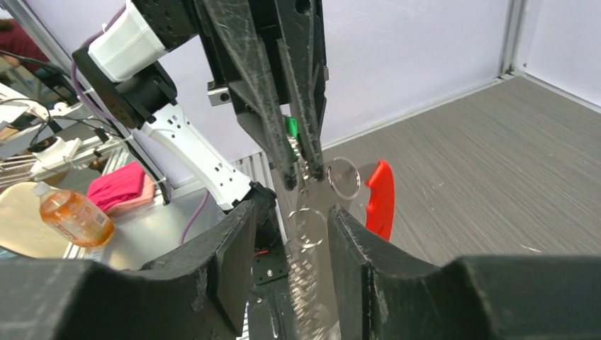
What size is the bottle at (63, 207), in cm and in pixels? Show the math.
Actual size ≈ 20.4 cm
Edges: (34, 186), (107, 240)
Apparent size = √((107 - 34)² + (240 - 186)²) = 91 px
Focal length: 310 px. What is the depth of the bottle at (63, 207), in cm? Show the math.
Depth = focal length · actual size / apparent size = 310 · 20.4 / 91 = 69.5 cm
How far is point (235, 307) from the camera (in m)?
0.098
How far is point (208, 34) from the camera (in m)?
0.167
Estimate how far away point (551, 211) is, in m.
0.514
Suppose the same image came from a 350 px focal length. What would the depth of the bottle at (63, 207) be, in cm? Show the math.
Depth = focal length · actual size / apparent size = 350 · 20.4 / 91 = 78.5 cm
